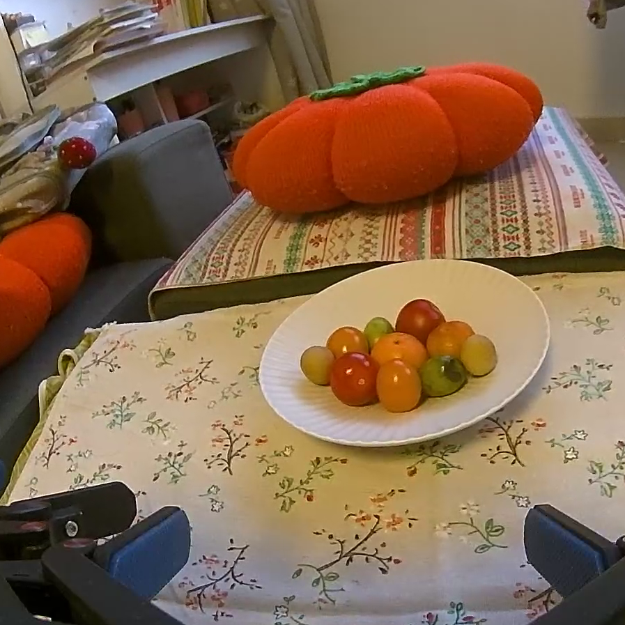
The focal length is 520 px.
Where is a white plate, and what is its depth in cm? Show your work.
Position in the image: (486, 297)
Edge pixels: (261, 386), (548, 320)
Apparent size = sqrt((548 - 261)^2 + (386 - 320)^2) = 294 px
Actual size: about 20.7 cm
Depth = focal length * actual size / apparent size = 520 * 20.7 / 294 = 36.6 cm
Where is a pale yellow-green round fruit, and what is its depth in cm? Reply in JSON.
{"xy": [479, 354], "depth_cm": 33.7}
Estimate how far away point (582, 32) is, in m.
1.41
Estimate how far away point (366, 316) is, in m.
0.43
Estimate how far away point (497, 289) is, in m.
0.39
